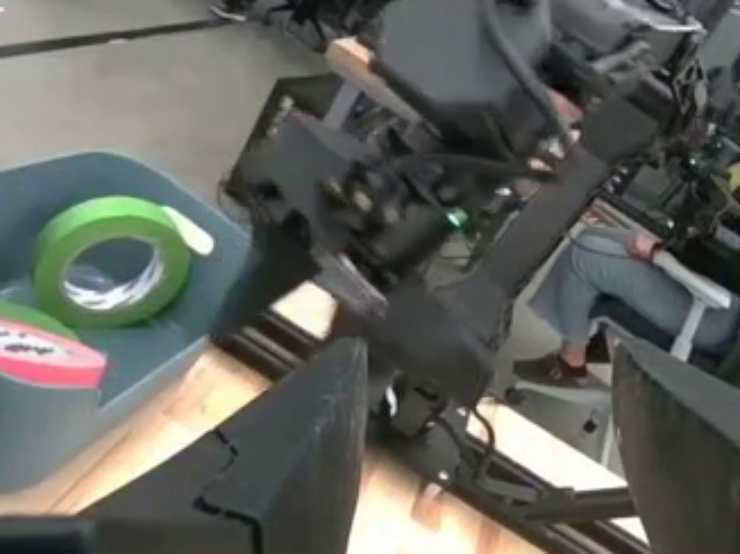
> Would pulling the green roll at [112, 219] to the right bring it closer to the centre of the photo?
Yes
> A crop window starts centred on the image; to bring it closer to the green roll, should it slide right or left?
Left
